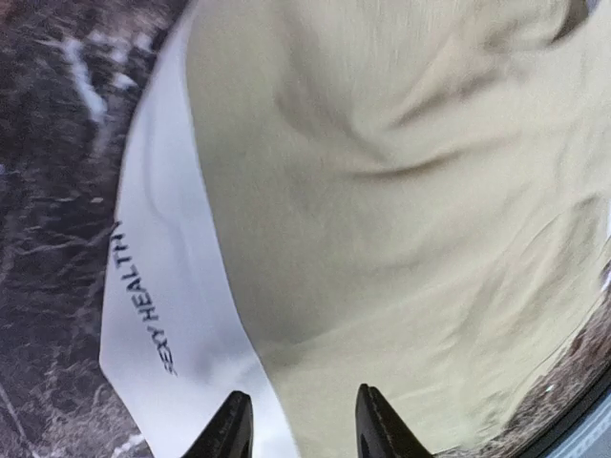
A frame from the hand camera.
Let me check the distance from the waistband near (162, 276) to the underwear near (401, 220). -> Roughly 0.09 m
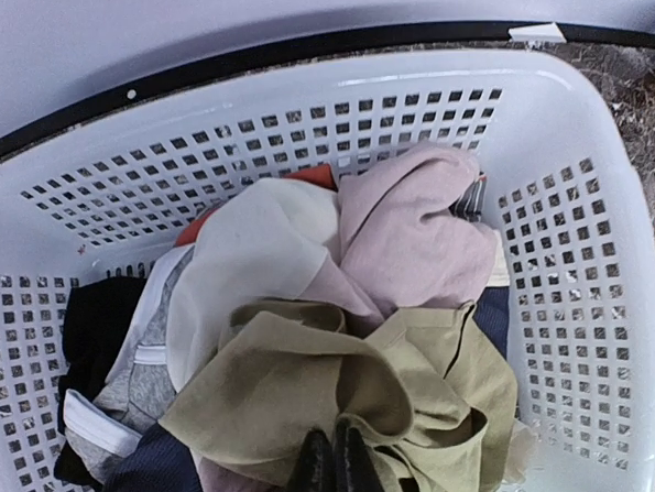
Let me check the distance from the white basket near (599, 310) to pixel (559, 285). -> Roughly 0.03 m
